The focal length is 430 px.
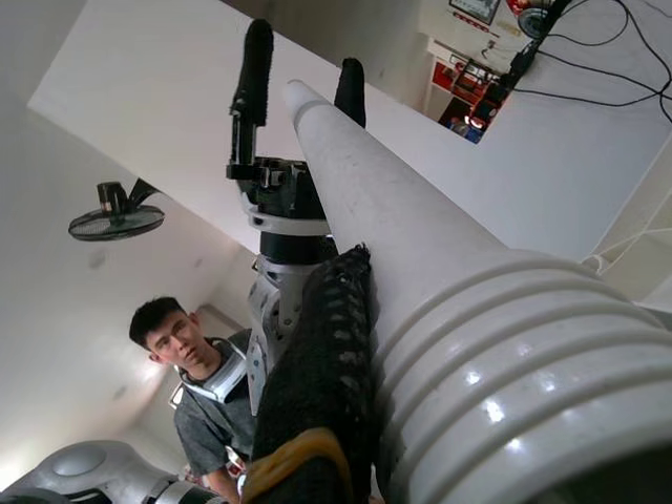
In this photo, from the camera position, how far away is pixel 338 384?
68mm

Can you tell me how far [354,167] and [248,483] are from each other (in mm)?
106

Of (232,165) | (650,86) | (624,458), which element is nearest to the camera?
(624,458)

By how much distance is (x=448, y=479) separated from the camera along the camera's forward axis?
0.064m

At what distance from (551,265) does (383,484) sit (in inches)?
1.99

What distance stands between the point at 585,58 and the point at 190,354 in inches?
57.85

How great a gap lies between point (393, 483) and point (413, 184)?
80 millimetres

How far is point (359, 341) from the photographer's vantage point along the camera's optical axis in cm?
7.2

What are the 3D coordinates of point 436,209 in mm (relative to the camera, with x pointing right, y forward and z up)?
(25, 108, 9)

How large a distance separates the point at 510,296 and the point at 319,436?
0.040m

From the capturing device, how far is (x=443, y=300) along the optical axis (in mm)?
73

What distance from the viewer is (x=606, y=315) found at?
75 millimetres

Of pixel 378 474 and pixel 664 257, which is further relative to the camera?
pixel 664 257

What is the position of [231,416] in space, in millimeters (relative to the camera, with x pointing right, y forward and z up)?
(-302, 1211, -490)

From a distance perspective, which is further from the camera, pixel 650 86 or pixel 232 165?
pixel 650 86

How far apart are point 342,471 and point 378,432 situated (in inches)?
0.48

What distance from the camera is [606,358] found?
6.6 cm

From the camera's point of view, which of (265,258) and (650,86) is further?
(650,86)

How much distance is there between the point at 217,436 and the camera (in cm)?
124.7

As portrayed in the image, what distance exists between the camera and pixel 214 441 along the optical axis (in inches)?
49.03

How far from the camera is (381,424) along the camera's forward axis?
0.073m

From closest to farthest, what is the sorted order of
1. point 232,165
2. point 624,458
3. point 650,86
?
1. point 624,458
2. point 232,165
3. point 650,86

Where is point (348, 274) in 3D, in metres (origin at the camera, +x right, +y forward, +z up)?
(0.002, 0.087, -0.006)
